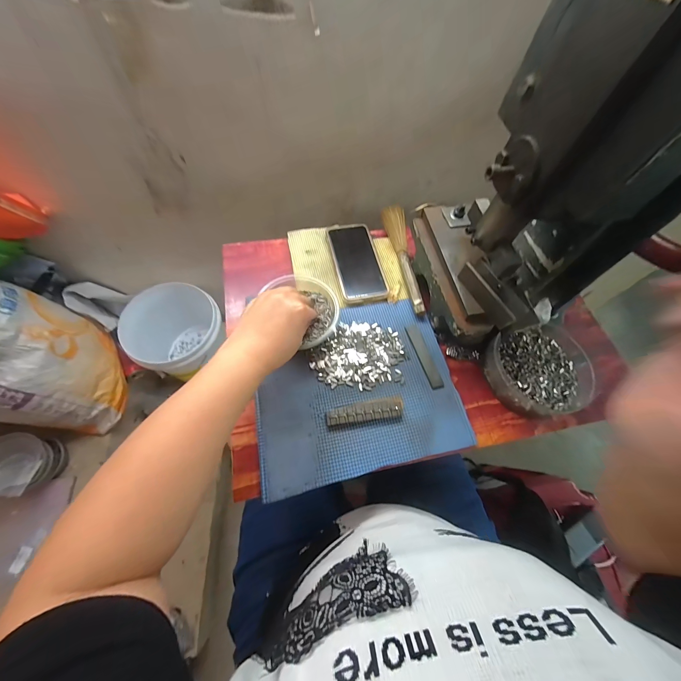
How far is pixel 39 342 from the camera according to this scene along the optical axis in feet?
2.066

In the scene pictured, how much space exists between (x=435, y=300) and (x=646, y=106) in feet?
0.841

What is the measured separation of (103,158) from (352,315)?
0.584 meters

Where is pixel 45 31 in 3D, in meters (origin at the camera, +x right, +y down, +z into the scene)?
(-0.401, -0.420, 0.390)

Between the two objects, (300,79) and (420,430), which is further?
(300,79)

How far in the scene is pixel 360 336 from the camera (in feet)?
1.383

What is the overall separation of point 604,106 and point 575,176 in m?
0.047

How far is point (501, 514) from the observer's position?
603mm

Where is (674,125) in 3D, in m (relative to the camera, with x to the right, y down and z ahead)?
(0.212, -0.137, 0.183)

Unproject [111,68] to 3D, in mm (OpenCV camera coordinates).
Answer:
(-341, -405, 428)

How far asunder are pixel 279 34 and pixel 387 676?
0.672m

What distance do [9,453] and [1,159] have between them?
658 millimetres

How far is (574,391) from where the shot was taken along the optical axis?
16.22 inches

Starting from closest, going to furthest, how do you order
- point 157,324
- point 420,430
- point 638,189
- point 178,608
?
point 638,189, point 420,430, point 178,608, point 157,324

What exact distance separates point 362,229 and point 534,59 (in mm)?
288

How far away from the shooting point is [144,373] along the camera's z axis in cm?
89.7

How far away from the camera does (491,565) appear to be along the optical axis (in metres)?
0.221

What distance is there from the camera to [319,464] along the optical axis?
0.352m

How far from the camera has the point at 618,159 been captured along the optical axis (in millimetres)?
214

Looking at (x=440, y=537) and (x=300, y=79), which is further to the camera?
(x=300, y=79)

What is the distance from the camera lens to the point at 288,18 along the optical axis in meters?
0.388

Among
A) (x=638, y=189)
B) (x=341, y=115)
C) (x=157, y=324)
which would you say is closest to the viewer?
(x=638, y=189)

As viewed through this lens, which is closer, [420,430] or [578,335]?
[420,430]
